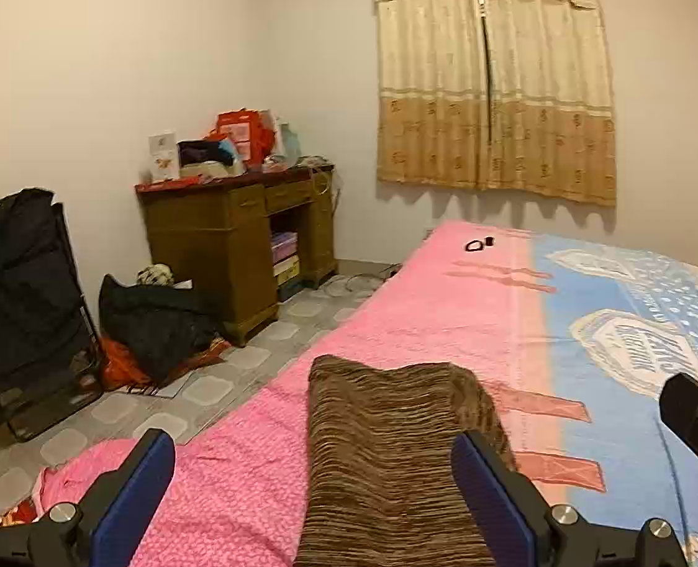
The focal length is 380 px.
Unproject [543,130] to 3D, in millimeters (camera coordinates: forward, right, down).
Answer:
(1897, 1139, -917)

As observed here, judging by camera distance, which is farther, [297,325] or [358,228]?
[358,228]

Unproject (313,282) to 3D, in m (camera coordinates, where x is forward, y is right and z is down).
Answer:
(2.442, -0.228, -0.004)

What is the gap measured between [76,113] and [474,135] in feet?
6.798

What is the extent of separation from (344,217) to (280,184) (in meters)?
0.752

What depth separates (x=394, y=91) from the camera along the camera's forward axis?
2155 millimetres

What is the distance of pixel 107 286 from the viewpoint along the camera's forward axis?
4.994 feet

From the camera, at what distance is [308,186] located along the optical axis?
2.203 metres

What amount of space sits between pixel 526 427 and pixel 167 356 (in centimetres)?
145.0

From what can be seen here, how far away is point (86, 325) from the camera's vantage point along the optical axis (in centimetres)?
125.8

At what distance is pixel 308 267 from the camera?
2413 mm

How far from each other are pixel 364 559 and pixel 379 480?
7.7 centimetres

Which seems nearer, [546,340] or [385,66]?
[546,340]

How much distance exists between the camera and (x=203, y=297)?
1.725 m

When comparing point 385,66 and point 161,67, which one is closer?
point 161,67

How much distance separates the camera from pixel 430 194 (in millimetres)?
2343

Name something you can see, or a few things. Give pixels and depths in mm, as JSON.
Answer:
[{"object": "brown striped knitted garment", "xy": [391, 474], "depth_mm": 307}, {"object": "black folding chair", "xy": [9, 304], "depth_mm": 952}, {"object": "bed cover", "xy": [244, 521], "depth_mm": 260}, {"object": "wooden desk", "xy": [239, 235], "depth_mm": 1670}, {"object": "dark bag", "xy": [158, 322], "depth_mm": 1505}]

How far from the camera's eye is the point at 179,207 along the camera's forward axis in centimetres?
164.4
